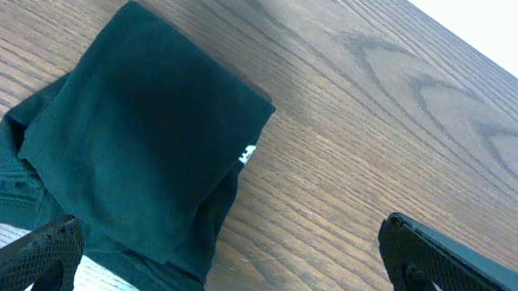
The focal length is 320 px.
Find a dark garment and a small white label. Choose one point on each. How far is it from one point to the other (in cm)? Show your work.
Dark garment: at (116, 148), depth ≈ 22.0 cm
Small white label: at (251, 147), depth ≈ 26.6 cm
Difference across the image ≈ 9.6 cm
Depth difference = 26.6 - 22.0 = 4.6 cm
Total distance = √(difference across the image² + depth difference²) = √(9.6² + 4.6²) = 10.6 cm
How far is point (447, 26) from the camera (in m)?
0.384
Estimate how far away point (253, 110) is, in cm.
26.9
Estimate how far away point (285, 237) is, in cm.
28.0
